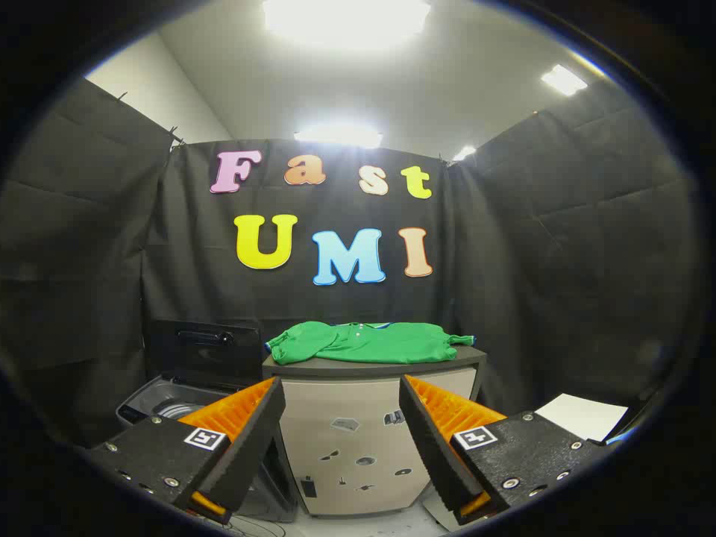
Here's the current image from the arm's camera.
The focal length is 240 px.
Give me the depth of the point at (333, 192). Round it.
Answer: Its depth is about 1.25 meters.
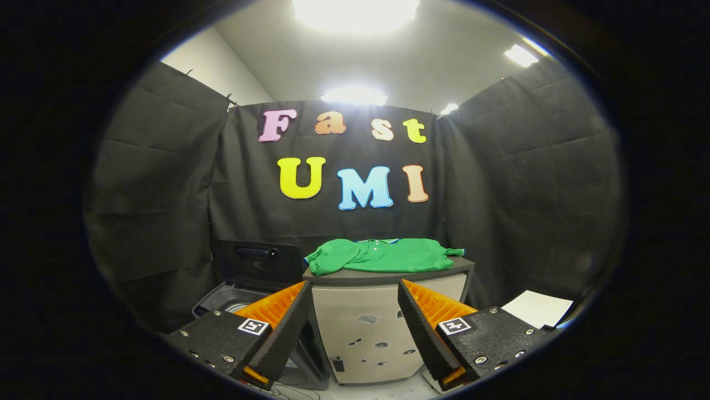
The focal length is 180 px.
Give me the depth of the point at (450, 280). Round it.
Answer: Its depth is about 0.34 meters.
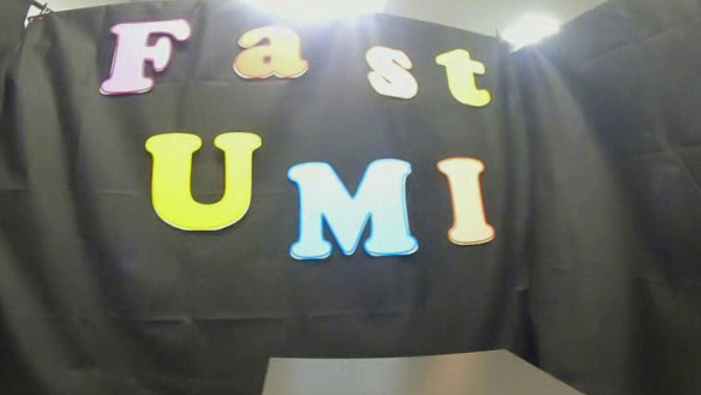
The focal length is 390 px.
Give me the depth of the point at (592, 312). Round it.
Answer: Its depth is about 0.88 meters.
